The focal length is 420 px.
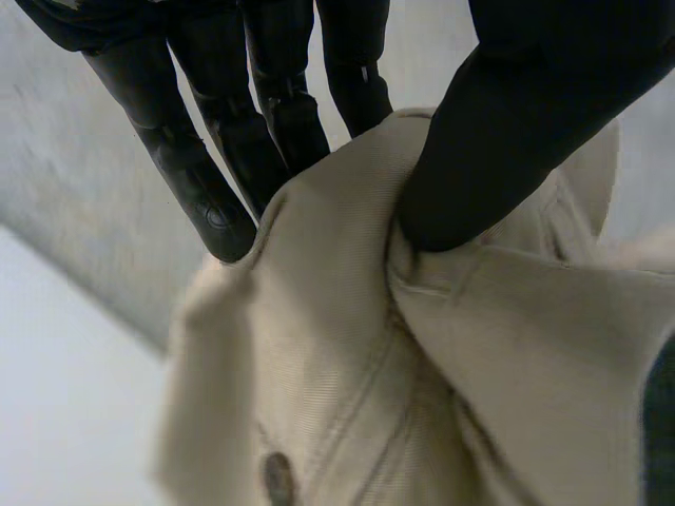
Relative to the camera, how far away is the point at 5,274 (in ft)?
1.67

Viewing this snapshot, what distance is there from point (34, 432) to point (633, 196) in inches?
29.33

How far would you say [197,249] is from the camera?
1.719ft

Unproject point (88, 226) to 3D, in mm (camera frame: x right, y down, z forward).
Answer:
(-324, -39, 531)

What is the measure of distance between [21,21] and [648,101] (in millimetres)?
814

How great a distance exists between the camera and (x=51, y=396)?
466 mm

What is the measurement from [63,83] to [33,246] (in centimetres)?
21.8

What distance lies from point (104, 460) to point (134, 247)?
251 mm

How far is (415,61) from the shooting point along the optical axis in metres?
0.52

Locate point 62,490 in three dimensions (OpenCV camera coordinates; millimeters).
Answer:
(-301, 256, 449)

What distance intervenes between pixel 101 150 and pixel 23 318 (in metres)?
0.23

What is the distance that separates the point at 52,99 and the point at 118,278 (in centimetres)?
25.7

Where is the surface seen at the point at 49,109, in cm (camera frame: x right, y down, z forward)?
(-38.3, -19.5, 54.2)

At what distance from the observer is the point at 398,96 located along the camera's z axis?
0.52 m

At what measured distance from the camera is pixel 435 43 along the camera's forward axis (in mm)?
522

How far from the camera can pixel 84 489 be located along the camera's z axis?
17.82 inches

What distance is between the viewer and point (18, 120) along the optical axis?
1.783 feet

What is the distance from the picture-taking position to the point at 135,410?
0.48m
